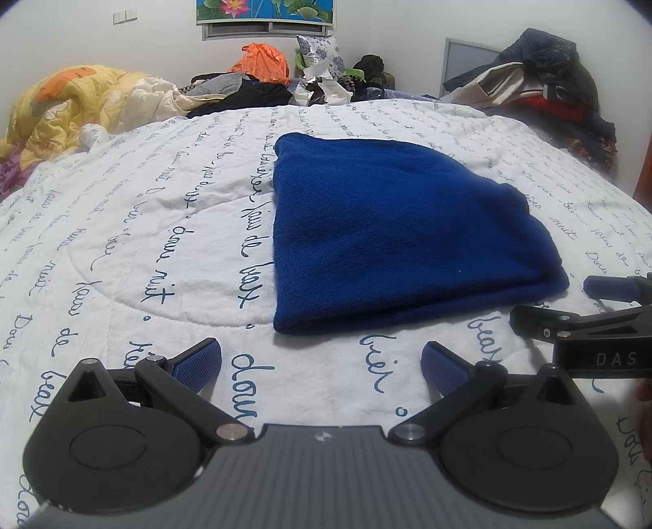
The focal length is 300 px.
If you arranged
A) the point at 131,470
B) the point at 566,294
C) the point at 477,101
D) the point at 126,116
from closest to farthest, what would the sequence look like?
the point at 131,470, the point at 566,294, the point at 126,116, the point at 477,101

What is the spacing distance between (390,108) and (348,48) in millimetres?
2516

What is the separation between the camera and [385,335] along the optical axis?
0.157 m

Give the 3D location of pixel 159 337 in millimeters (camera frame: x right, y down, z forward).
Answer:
(-88, 35, 150)

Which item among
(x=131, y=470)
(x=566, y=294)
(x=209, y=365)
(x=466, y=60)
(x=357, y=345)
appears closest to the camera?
(x=131, y=470)

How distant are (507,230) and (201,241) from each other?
24.8 cm

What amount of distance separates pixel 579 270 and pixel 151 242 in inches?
15.22

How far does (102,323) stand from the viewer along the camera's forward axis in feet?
0.504

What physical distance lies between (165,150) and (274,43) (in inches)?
95.61

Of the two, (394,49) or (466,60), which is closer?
(466,60)

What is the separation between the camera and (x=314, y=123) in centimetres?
59.7

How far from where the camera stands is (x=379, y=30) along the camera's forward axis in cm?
238.0

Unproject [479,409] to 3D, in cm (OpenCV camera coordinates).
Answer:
(4.6, 3.8, 7.1)

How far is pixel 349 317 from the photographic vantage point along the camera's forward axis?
0.541 ft

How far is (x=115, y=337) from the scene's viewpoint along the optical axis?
147mm

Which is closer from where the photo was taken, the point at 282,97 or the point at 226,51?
the point at 282,97

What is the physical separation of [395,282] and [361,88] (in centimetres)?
114.0

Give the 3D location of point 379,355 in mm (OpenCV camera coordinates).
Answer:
(31, 40, 147)

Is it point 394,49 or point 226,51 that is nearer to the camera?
point 226,51

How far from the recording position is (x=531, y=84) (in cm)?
116.1

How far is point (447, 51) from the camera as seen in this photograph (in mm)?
1949

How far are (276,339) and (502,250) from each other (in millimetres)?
183

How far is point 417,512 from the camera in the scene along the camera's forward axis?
0.123ft
